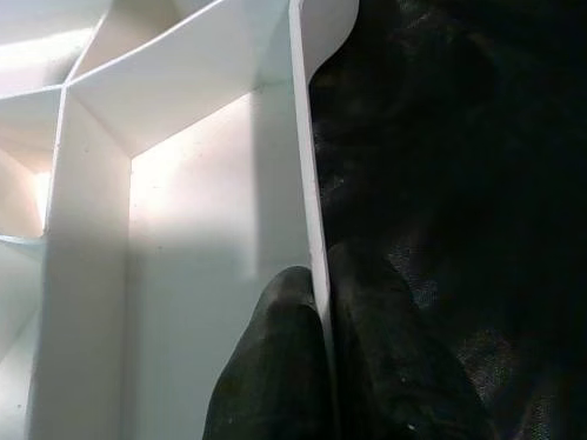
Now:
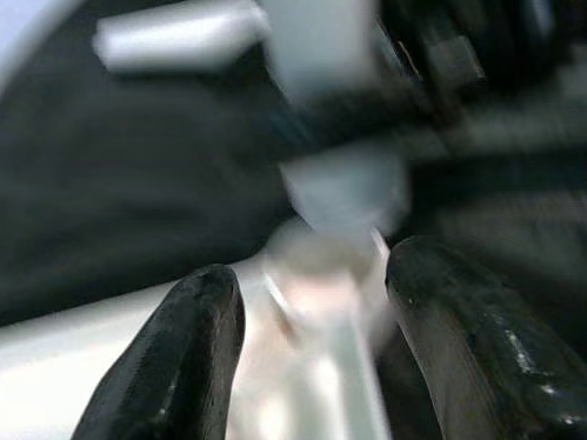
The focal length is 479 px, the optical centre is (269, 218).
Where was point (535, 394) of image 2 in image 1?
on the gripper
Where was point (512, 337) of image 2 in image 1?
on the gripper
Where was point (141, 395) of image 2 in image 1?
on the gripper
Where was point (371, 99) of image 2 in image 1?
out of view
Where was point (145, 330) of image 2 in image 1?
on the gripper
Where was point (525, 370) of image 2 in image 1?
on the gripper
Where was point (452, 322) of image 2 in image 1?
on the gripper
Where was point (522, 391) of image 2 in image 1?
on the gripper
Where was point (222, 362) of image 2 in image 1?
on the gripper
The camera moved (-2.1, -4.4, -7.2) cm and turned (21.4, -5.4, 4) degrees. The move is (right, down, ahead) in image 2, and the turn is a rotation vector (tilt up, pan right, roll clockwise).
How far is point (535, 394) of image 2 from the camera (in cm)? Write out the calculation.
Same point in image 1: it moves with the camera, so can't triangulate
Estimated depth ≈ 5.6 cm
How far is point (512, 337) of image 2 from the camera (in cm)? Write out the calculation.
Same point in image 1: it moves with the camera, so can't triangulate
Estimated depth ≈ 6.2 cm
